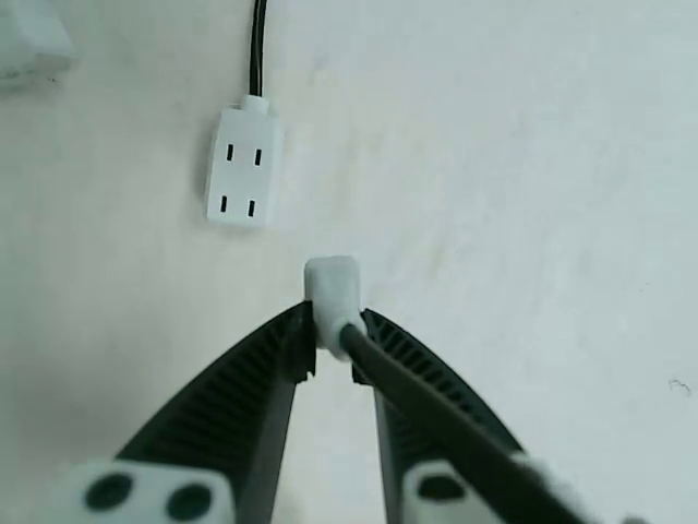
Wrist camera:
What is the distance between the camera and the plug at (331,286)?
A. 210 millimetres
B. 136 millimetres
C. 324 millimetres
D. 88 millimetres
B
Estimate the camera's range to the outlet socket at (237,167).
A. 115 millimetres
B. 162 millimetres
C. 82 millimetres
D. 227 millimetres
D
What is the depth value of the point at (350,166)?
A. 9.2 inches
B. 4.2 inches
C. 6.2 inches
A
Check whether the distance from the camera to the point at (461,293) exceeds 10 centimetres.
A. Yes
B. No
A
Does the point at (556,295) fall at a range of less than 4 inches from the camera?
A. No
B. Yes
A
